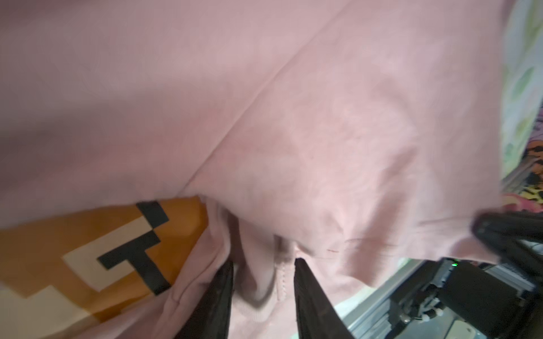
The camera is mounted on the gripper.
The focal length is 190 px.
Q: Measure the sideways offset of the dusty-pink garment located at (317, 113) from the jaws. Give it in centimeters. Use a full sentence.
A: The lateral move that lines the hand up with the dusty-pink garment is 2 cm right.
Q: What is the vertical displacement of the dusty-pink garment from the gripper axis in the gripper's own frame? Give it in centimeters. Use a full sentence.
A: In tool coordinates, the vertical delta from the gripper's pointing axis to the dusty-pink garment is 7 cm up.
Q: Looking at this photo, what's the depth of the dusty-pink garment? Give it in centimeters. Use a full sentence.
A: The estimated depth of the dusty-pink garment from the camera is 8 cm.
